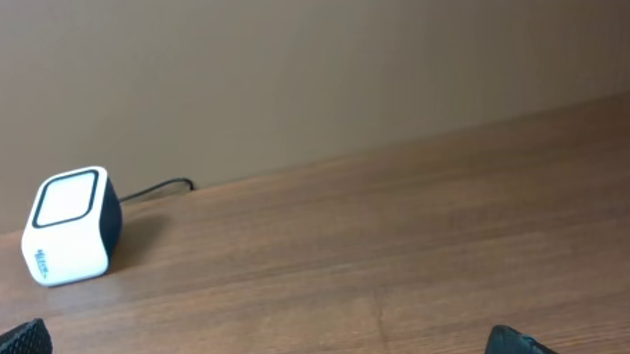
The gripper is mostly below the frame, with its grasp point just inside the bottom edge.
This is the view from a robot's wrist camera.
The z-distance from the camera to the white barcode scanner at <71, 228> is 47.9 cm.
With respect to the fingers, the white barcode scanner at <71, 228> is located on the left.
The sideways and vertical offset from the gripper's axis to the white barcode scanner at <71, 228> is 21.1 cm to the left and 17.4 cm down.
